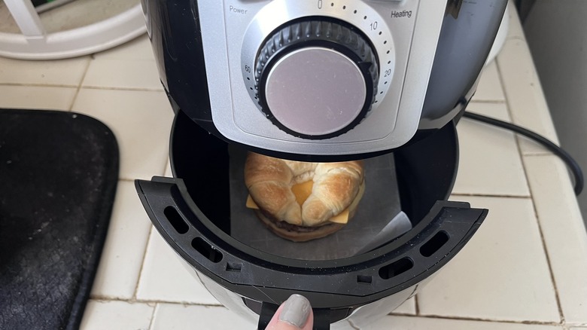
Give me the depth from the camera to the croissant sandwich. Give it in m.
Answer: 0.596 m.
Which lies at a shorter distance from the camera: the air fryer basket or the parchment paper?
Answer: The air fryer basket.
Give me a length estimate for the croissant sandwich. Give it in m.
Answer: 0.093 m.
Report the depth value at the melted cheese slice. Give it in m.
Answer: 0.595 m.
